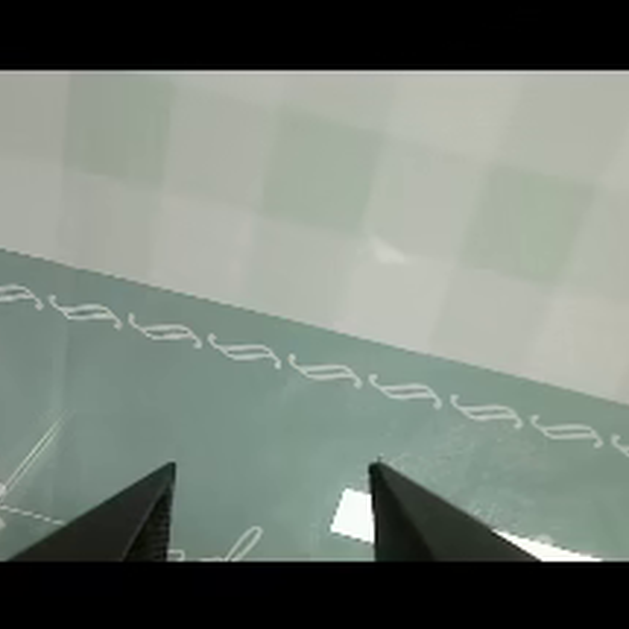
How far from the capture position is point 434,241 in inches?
10.46

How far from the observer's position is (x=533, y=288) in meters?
0.27

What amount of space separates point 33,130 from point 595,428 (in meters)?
0.26

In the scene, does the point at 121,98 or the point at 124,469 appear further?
the point at 124,469

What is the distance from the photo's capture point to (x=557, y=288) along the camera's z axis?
27.0 centimetres

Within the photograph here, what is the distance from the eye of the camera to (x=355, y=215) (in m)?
0.26

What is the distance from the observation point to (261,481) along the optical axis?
0.31 metres

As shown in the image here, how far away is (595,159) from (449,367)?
0.09 m

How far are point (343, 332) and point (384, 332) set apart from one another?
0.02m

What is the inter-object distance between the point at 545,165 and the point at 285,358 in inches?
4.90

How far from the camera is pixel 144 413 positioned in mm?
297

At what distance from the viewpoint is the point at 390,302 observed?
0.28 meters

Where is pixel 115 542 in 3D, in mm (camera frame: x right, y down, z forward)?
(-41, 47, 135)

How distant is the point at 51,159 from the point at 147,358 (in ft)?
0.29

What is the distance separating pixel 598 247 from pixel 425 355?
0.08m

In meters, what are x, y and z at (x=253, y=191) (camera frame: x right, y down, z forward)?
(-0.024, -0.047, 0.261)

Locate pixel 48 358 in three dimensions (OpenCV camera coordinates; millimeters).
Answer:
(-118, 19, 289)

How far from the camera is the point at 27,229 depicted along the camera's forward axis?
268 mm

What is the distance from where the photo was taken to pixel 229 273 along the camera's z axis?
0.896ft
